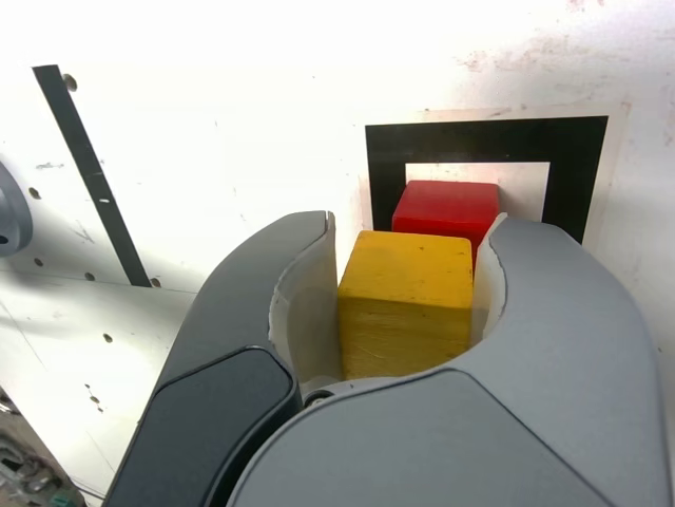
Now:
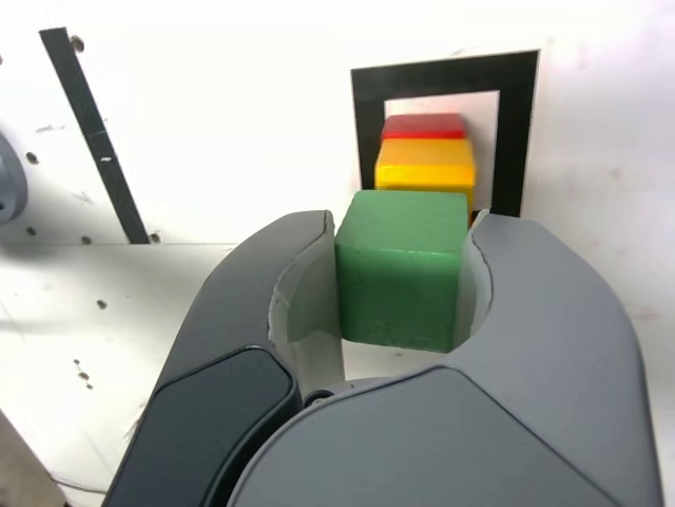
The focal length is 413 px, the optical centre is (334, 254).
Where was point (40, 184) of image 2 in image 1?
[44, 218]
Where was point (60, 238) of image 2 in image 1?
[66, 271]
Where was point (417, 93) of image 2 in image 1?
[445, 158]
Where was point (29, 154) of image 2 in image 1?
[31, 189]
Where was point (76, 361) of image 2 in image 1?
[87, 386]
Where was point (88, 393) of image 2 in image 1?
[99, 415]
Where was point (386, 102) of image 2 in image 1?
[407, 166]
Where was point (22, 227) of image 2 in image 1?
[30, 258]
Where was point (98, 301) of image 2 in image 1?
[104, 334]
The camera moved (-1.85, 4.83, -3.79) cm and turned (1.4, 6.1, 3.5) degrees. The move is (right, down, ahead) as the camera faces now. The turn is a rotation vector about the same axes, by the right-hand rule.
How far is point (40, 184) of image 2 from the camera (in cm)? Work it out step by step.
Match in image 1: (44, 218)
Lens distortion: small
With the camera's turn undone = (44, 218) rotated by (-1.4, -6.1, -3.5) degrees = (-28, 246)
Disparity in x = -28 − 40 = -68 px
Pixels from centre = -28 − 334 = -362 px
Depth = (focal length × move right − pixels from centre × move ahead) / disparity = (413 × (-1.85) − (-362) × (-3.79)) / (-68) = (-764.05 − 1371.98) / (-68) = -2136.03 / (-68) = 31.4 cm
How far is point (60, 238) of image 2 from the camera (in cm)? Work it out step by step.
Match in image 1: (66, 271)
Lens distortion: small
With the camera's turn undone = (66, 271) rotated by (-1.4, -6.1, -3.5) degrees = (0, 302)
Disparity in y = 302 − 238 = 64 px
Pixels from centre = 302 − 254 = 48 px
Depth = (focal length × move down − pixels from centre × move ahead) / disparity = (413 × 4.83 − 48 × (-3.79)) / 64 = (1994.79 − (-181.92)) / 64 = 2176.71 / 64 = 34.0 cm
